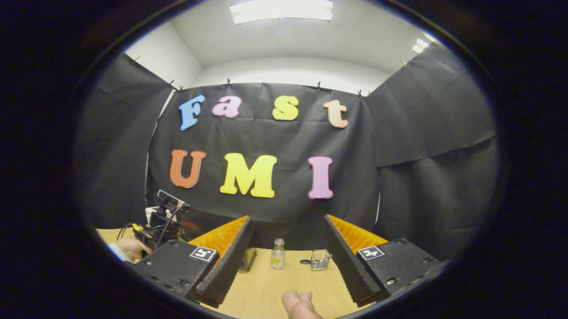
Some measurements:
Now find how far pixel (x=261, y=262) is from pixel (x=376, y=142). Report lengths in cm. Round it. approx. 114 cm
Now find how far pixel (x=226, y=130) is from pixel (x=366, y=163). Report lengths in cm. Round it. approx. 101 cm
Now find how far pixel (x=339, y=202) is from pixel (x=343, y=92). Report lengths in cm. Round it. approx. 102 cm
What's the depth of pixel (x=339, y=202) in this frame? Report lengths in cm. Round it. approx. 84 cm
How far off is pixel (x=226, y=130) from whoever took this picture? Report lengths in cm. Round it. approx. 92 cm
